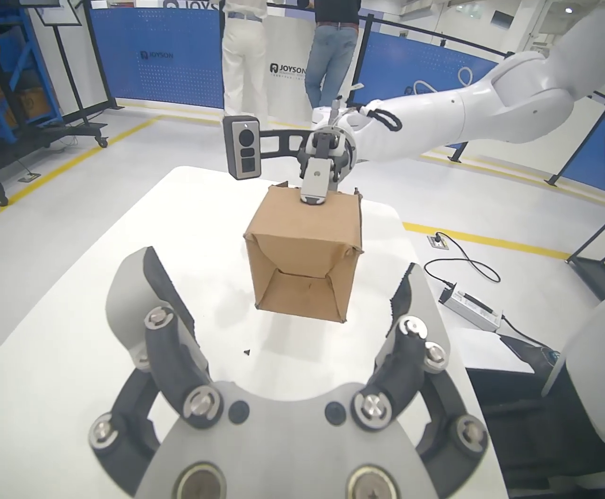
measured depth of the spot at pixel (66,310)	279 mm
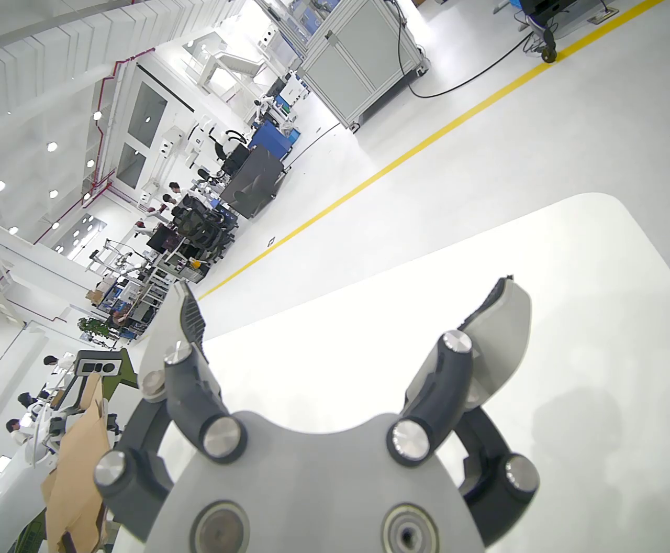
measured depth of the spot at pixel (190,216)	2783 mm
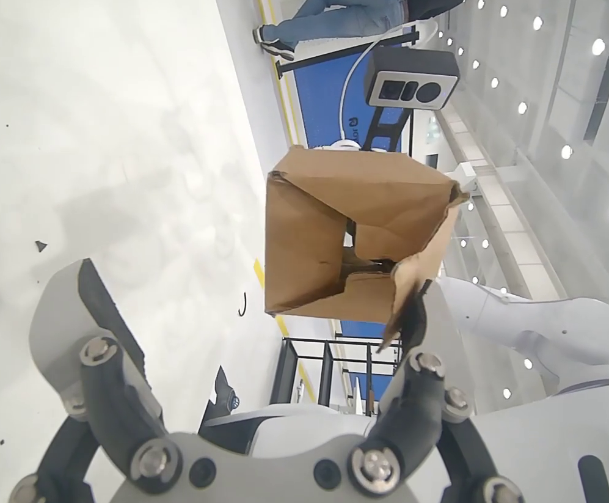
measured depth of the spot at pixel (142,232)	274 mm
